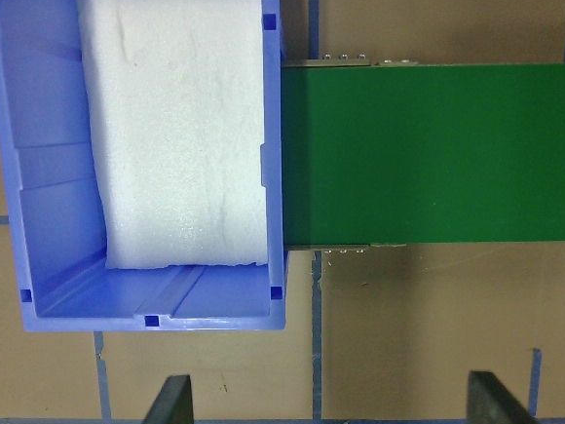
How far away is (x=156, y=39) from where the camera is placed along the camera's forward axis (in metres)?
0.41

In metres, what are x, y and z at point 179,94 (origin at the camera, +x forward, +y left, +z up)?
(0.415, 0.093, 0.107)

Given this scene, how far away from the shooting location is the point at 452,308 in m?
0.48

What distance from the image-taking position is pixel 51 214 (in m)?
0.37

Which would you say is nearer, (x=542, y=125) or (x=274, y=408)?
(x=542, y=125)

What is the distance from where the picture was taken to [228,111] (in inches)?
16.36

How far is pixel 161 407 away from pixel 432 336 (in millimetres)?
419

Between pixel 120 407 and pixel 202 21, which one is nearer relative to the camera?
pixel 202 21

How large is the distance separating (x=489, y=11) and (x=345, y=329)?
34.7cm

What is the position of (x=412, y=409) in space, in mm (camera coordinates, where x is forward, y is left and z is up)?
(501, -146, -223)

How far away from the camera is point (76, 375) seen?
510mm

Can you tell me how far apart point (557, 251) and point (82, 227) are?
0.47 meters

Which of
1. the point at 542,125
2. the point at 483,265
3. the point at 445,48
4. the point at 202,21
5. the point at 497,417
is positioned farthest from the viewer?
the point at 483,265

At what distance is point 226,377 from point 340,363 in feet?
0.42

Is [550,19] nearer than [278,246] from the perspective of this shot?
No

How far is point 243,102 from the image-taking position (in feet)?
1.36

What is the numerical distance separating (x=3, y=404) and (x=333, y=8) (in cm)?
56.4

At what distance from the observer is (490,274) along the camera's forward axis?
0.47m

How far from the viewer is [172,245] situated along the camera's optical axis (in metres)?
0.44

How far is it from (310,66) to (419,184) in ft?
0.44

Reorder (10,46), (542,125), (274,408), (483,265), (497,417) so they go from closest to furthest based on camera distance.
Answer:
1. (497,417)
2. (10,46)
3. (542,125)
4. (483,265)
5. (274,408)

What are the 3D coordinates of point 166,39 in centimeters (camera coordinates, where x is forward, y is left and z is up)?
(40.8, 10.4, 15.3)

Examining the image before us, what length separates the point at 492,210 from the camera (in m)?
0.39
